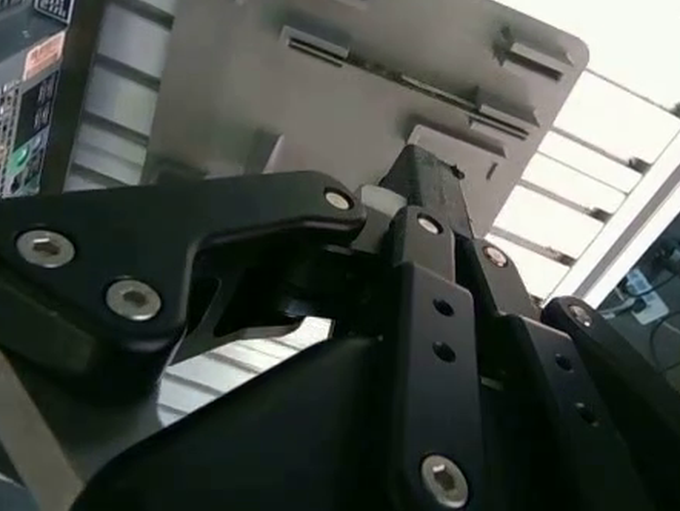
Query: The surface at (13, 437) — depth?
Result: Estimated at 0.076 metres.
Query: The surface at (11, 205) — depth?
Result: Estimated at 0.081 metres.
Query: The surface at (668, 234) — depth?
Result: Estimated at 1.287 metres.
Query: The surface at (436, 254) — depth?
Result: Estimated at 0.115 metres.
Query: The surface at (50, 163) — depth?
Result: Estimated at 0.374 metres.
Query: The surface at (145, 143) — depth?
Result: Estimated at 0.382 metres.
